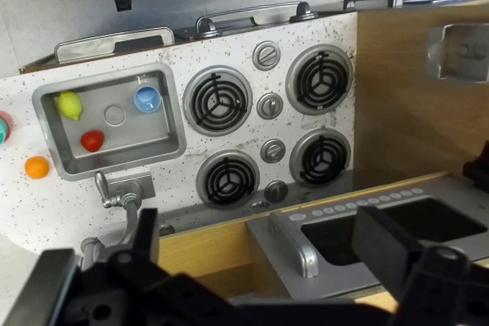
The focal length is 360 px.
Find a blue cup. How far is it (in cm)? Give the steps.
Position in the image: (147, 98)
Endpoints: (134, 99), (161, 99)
Size in the image = 161 − 134 = 27 px
Actual size ≈ 5.1 cm
Depth = focal length × actual size / size in the image = 360 × 5.1 / 27 = 68.0 cm
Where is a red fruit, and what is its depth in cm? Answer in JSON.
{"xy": [92, 141], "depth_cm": 71.1}
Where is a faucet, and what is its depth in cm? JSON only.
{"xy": [130, 190], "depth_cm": 67.4}
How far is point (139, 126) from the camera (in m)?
0.74
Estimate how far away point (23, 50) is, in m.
1.10
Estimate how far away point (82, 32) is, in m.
1.10
